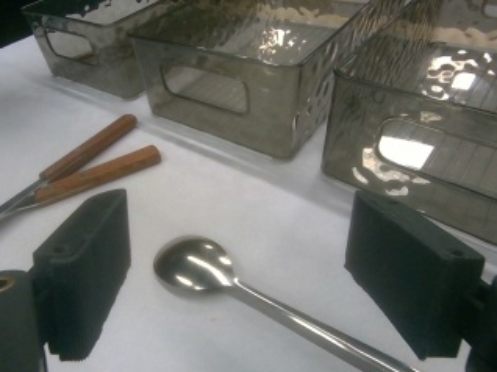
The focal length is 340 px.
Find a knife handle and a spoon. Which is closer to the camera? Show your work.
Knife handle: at (71, 163), depth ≈ 27.3 cm
Spoon: at (193, 266), depth ≈ 20.2 cm
Depths: 20.2 < 27.3
Answer: spoon
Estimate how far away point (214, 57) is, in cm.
23.2
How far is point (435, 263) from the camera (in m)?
0.070
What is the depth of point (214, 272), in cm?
19.9
